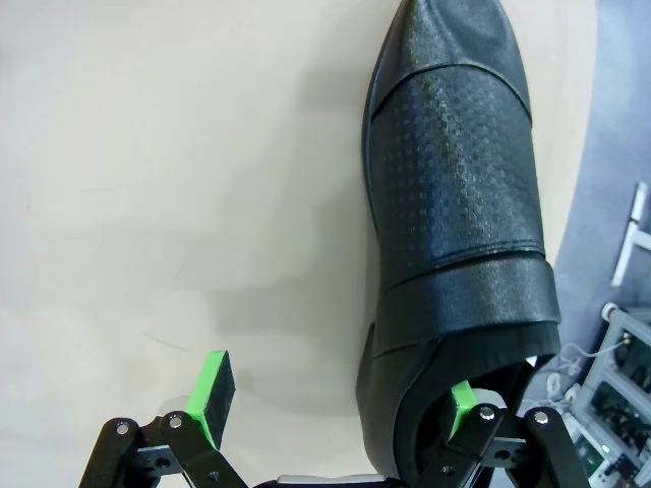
In terms of distance from the camera, does the point at x=390, y=266 exceed the point at x=168, y=453? Answer: yes
Could you estimate how far the point at x=190, y=292 is from the camera? Report lengths in millimetres. Tell me briefly. Answer: I'd say 187 mm.
Which is farther out, the point at x=294, y=253 or the point at x=590, y=217? Tell me briefly. Answer: The point at x=590, y=217.
Which sits closer to the camera, the point at x=63, y=42 or the point at x=611, y=378, in this frame? Tell me briefly. Answer: The point at x=63, y=42 is nearer.
